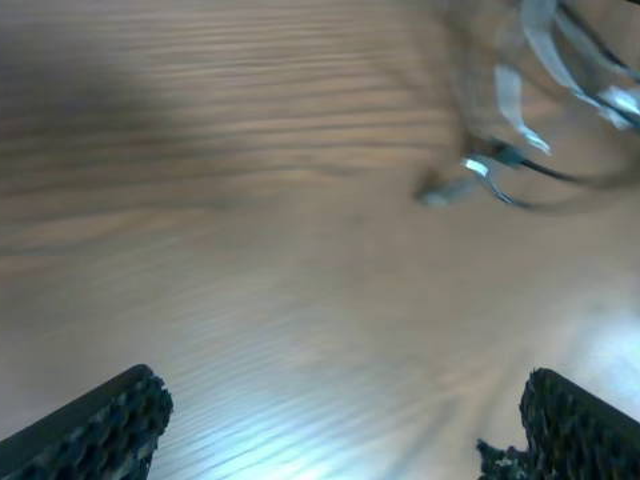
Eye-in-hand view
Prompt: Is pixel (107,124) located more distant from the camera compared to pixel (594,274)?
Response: no

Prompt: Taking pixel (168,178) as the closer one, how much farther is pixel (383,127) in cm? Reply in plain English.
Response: Pixel (383,127) is farther by 6.4 cm.

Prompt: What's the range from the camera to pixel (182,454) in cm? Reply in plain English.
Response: Maybe 24.2 cm.

